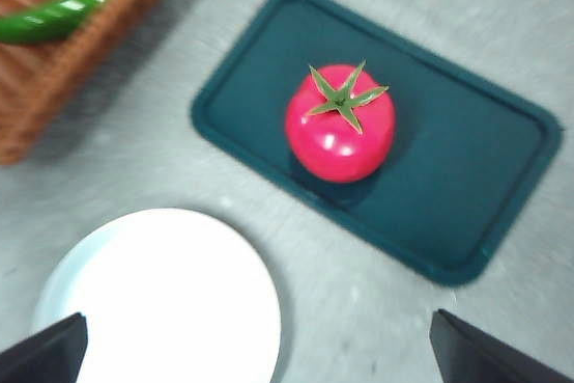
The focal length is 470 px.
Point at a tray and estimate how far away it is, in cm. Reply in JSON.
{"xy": [479, 183], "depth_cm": 36.1}
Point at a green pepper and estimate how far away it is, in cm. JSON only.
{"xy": [37, 17], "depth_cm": 39.6}
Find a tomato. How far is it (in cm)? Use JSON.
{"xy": [341, 124], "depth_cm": 31.4}
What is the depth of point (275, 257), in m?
0.368
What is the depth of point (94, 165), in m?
0.405
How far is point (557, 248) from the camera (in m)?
0.346
